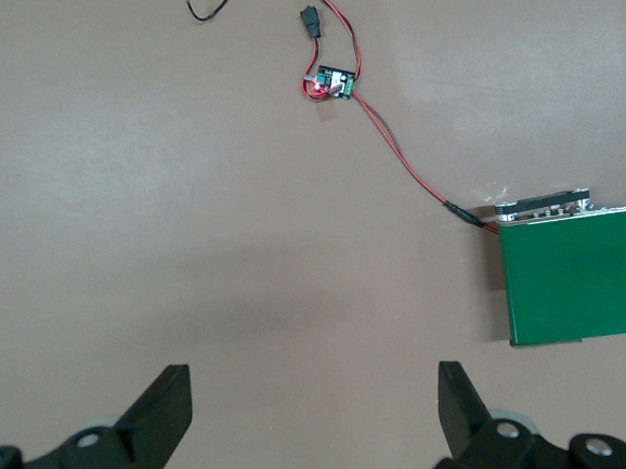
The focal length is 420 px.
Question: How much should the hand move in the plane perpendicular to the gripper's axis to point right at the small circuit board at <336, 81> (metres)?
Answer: right by 0.00, up by 0.20

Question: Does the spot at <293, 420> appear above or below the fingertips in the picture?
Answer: below

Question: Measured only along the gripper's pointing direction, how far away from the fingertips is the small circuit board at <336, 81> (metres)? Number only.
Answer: 0.40

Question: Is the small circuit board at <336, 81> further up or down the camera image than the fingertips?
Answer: up

